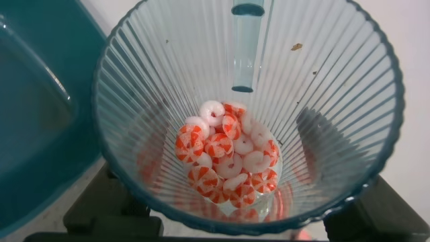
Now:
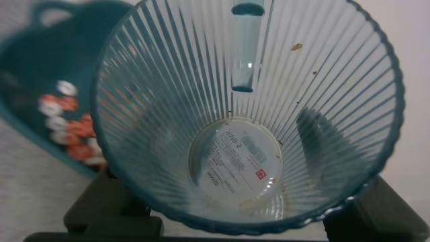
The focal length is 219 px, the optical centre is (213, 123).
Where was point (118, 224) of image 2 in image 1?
on the gripper
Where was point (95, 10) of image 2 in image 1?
out of view
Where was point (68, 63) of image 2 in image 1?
out of view
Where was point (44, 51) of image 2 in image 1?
out of view
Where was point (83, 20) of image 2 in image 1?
out of view
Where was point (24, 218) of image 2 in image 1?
out of view
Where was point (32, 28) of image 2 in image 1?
out of view
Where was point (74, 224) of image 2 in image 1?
on the gripper
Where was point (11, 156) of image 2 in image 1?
out of view
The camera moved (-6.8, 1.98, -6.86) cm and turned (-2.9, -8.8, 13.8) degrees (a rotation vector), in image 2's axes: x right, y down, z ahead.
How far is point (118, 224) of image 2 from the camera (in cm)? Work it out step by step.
In image 1: it moves with the camera, so can't triangulate
Estimated depth: about 6.3 cm
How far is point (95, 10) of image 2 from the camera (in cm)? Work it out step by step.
In image 1: out of view, so can't triangulate
Estimated depth: about 24.2 cm
